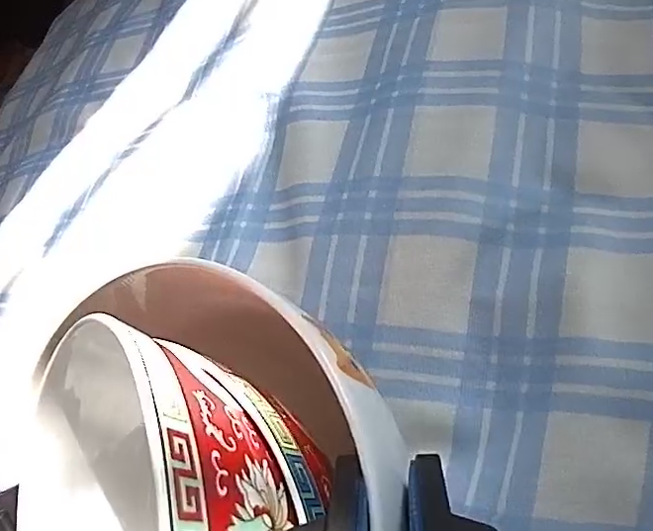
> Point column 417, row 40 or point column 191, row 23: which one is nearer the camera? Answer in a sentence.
Point column 417, row 40 is nearer.
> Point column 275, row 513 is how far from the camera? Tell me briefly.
Somewhere near 12.1 cm.
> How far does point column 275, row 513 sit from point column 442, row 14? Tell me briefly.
Close to 19.6 cm.
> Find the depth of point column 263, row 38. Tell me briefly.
Estimated at 28.5 cm.
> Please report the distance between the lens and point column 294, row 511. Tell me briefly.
Maybe 12.3 cm.
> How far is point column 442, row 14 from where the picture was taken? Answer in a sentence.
The depth is 22.8 cm.
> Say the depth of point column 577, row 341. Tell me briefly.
Maybe 16.0 cm.
